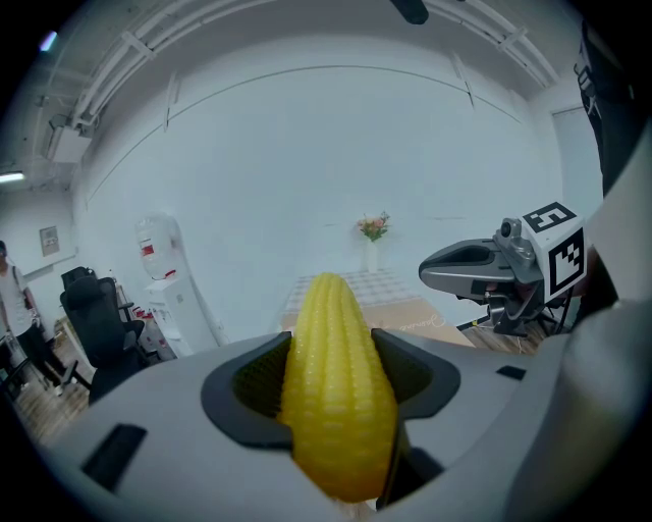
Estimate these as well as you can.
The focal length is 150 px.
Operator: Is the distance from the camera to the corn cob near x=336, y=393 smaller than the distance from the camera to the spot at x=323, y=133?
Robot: yes
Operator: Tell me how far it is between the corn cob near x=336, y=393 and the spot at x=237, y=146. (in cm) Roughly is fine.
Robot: Straight line: 118 centimeters.
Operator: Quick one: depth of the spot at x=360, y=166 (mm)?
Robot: Its depth is about 789 millimeters.
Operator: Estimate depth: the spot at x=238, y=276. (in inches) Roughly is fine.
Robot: About 39 inches.
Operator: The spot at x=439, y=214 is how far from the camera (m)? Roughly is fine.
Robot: Depth: 0.84 meters.
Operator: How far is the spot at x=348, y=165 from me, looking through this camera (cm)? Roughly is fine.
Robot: I'd estimate 79 centimeters.
